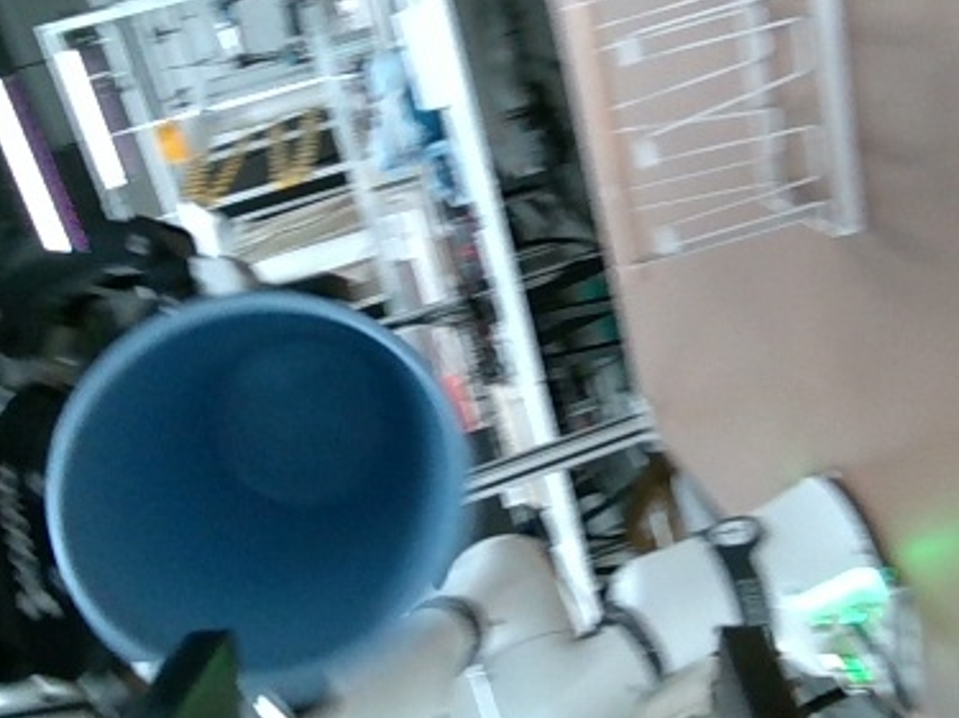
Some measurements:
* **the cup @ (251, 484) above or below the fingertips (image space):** Above
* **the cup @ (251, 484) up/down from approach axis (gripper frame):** Up by 1.2 cm
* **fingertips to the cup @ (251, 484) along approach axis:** 5.6 cm
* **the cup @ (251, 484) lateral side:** Left
